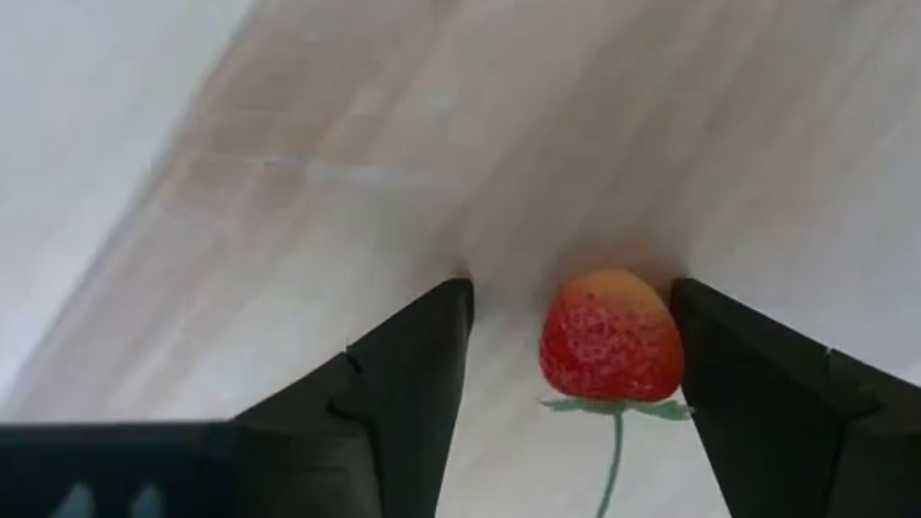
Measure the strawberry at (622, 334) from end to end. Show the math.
Actual size ≈ 2.3 cm
Edges: (541, 334), (678, 334)
Size in pixels = 678 - 541 = 137 px
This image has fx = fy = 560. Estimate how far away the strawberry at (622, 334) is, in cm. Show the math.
Distance from the camera = focal length · actual size / size in pixels = 560 · 2.3 / 137 = 9.4 cm
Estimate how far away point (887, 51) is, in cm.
8.6
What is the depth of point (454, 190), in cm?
9.7
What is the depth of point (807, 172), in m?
0.094
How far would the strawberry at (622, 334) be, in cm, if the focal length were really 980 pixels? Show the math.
Distance from the camera = focal length · actual size / size in pixels = 980 · 2.3 / 137 = 16.5 cm
